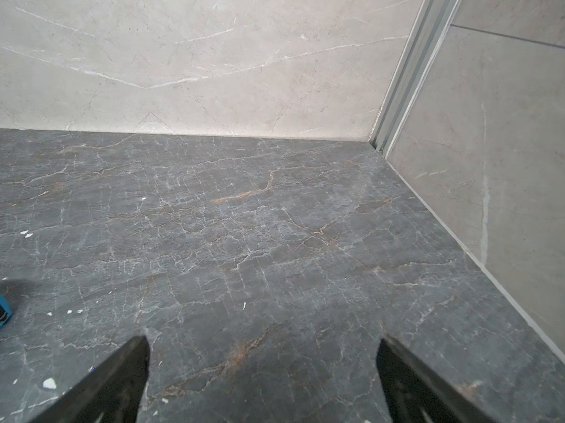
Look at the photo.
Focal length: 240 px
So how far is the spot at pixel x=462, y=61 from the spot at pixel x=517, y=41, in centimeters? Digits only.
6.5
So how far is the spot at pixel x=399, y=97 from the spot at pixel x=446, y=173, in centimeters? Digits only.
15.7
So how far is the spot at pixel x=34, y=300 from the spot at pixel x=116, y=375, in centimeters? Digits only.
17.9
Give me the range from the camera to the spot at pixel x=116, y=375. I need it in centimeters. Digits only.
7.1
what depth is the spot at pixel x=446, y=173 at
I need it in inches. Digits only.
15.6
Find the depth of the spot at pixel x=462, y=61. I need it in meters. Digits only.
0.369
